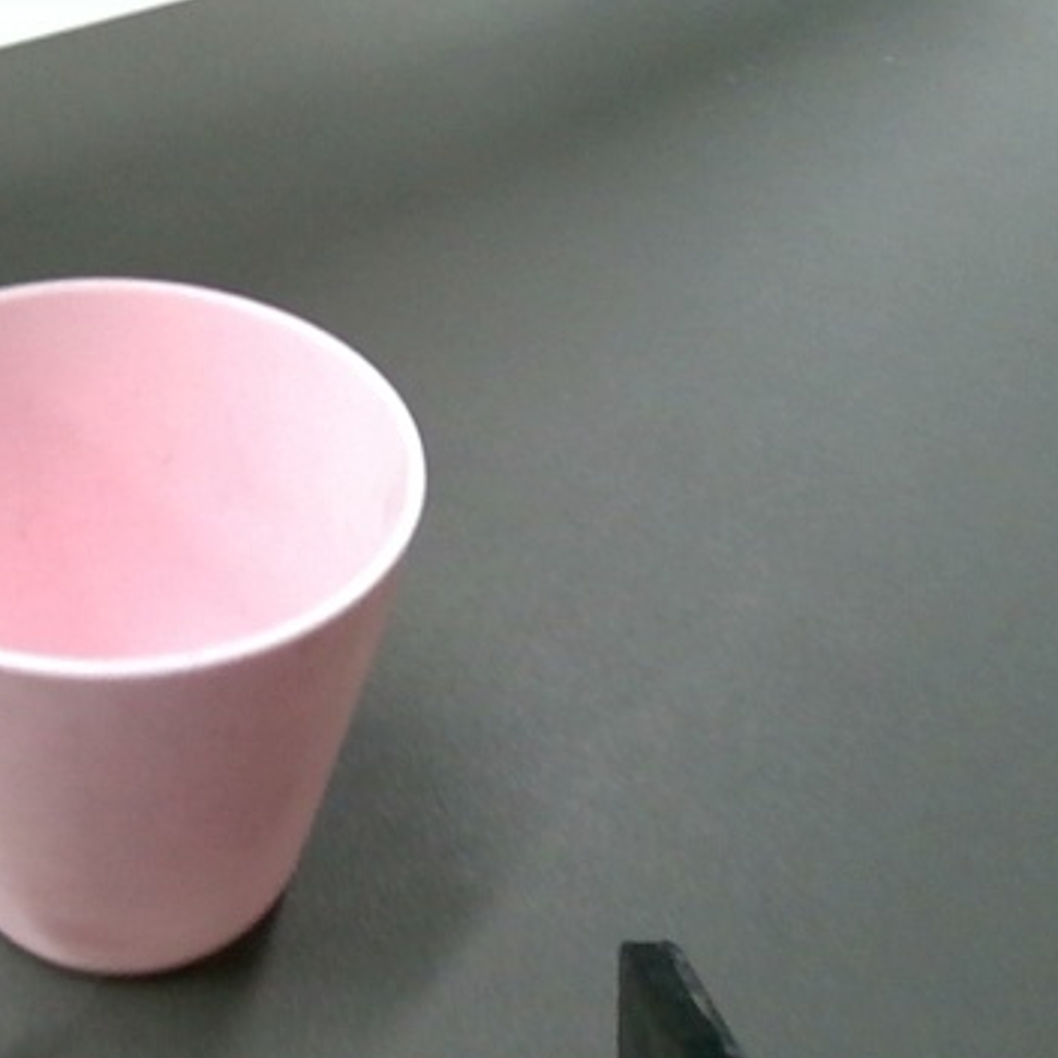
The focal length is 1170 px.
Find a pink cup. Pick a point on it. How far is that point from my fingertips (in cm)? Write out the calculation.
Where the fingertips would meet: at (285, 1024), depth ≈ 16.4 cm
Pink cup: at (103, 518), depth ≈ 18.6 cm
Ahead = object depth − fingertip depth = 18.6 − 16.4 = 2.2 cm
Right of the fingertips ≈ -3.0 cm
Down from the fingertips ≈ -7.3 cm
Straight-line distance = √(ahead² + right² + down²) = √(2.2² + (-3.0)² + (-7.3)²) = 8.2 cm
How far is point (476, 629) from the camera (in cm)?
24.1
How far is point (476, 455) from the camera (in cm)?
28.5
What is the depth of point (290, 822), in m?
0.161
